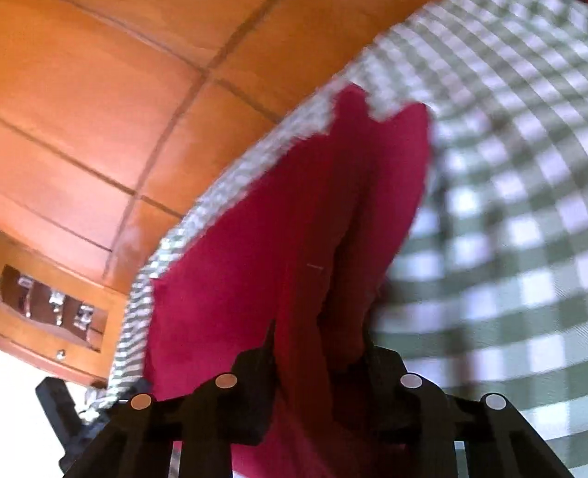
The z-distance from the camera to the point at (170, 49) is 35.4 centimeters.
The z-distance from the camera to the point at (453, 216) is 13.9 centimeters.
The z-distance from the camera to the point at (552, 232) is 9.0 centimeters.
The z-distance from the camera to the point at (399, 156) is 16.1 centimeters.
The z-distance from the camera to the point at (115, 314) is 214.8 centimeters.
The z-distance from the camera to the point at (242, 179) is 41.9 centimeters.
